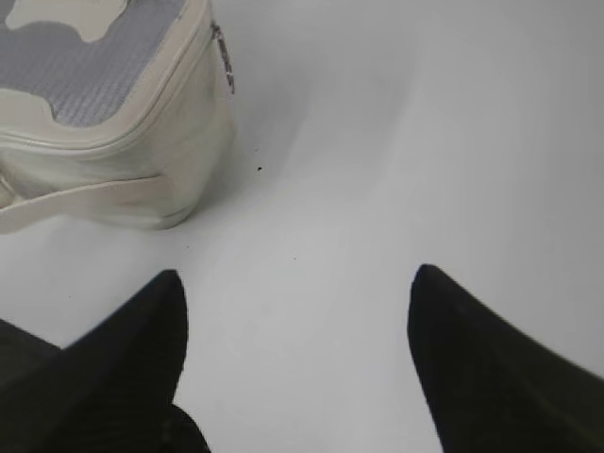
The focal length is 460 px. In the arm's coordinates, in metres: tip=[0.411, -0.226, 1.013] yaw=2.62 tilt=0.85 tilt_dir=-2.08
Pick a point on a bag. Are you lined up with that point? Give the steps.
Bag: at (179, 142)
Where the gripper would land if lowered straight down: (302, 377)
Error right in the picture ≈ -0.075 m
Error up in the picture ≈ 0.135 m
Picture right, in the arm's axes = (cos(yaw), sin(yaw)) = (cos(2.62), sin(2.62)) = (-0.867, 0.498)
Picture up, in the arm's axes = (-sin(yaw), cos(yaw)) = (-0.498, -0.867)
Move = error right × picture right + error up × picture up = -0.075 × (-0.867, 0.498) + 0.135 × (-0.498, -0.867) = (-0.002, -0.154) m
New position = tip + move = (0.411, -0.226) + (-0.002, -0.154) = (0.409, -0.380) m
Length of the move = √((-0.002)² + (-0.154)²) = 0.154 m
Lined up (within 0.02 m)? 0.154 ≥ 0.02, so no
